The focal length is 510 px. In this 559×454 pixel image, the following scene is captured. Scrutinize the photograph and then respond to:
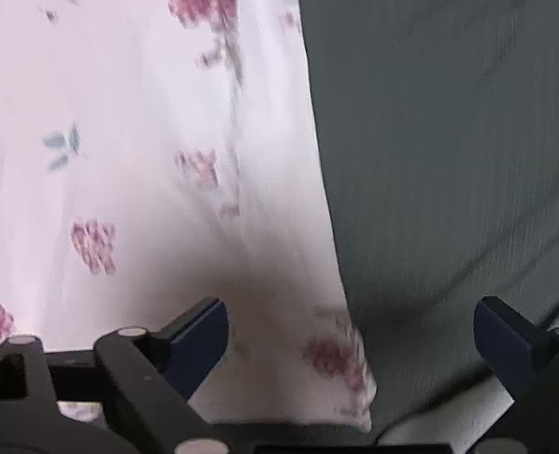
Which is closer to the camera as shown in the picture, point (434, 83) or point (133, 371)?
point (133, 371)

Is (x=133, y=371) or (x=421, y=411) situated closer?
(x=133, y=371)

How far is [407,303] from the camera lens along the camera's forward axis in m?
0.238

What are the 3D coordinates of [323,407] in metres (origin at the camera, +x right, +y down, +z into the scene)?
(0.020, 0.089, 0.242)

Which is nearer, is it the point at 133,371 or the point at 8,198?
the point at 133,371

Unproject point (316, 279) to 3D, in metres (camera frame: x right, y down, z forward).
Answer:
(0.017, 0.025, 0.239)

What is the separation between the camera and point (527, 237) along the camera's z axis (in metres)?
0.232

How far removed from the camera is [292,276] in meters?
0.239

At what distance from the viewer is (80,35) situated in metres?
0.234

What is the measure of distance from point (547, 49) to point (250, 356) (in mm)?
217

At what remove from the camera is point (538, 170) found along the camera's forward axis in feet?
0.763

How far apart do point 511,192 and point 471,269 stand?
4.3 centimetres

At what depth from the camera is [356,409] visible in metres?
0.240

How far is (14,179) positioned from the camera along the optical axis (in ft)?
0.781

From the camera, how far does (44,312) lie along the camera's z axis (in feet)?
0.809

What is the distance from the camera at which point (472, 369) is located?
0.237 meters

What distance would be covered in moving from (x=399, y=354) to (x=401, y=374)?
11mm

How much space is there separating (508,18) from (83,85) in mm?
219

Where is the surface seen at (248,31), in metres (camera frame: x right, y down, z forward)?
(-0.016, -0.092, 0.231)

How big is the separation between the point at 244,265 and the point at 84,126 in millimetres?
103

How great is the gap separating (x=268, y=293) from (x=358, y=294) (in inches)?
1.66
